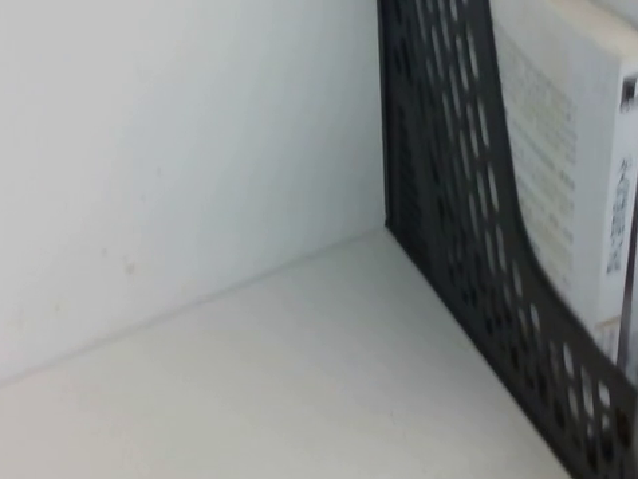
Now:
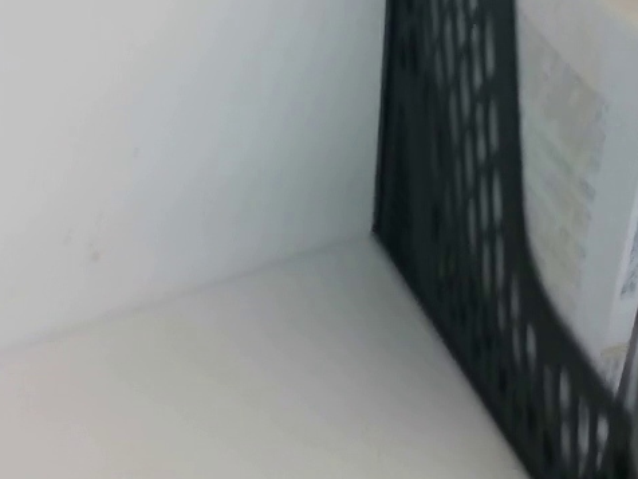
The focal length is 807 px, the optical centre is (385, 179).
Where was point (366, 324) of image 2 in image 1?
[386, 312]
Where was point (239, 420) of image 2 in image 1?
[274, 410]
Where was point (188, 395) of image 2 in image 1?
[226, 390]
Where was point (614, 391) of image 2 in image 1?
[613, 360]
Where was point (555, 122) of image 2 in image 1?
[535, 121]
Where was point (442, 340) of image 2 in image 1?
[458, 322]
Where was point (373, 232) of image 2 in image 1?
[386, 226]
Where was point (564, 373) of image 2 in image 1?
[566, 347]
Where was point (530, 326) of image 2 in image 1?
[532, 306]
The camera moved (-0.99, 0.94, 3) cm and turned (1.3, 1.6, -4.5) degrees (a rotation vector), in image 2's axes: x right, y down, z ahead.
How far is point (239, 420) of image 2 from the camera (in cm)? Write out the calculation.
Same point in image 1: (274, 410)
Lens distortion: small
Corrected for the turn = (274, 410) rotated by (-1.3, -1.6, 4.5) degrees = (231, 421)
Parallax in x = 231 - 239 = -8 px, too small to triangulate
Depth: about 41.9 cm
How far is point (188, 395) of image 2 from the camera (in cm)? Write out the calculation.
Same point in image 1: (226, 390)
Lens distortion: small
Corrected for the turn = (226, 390) rotated by (-1.3, -1.6, 4.5) degrees = (184, 397)
Parallax in x = 184 - 188 = -4 px, too small to triangulate
Depth: about 43.0 cm
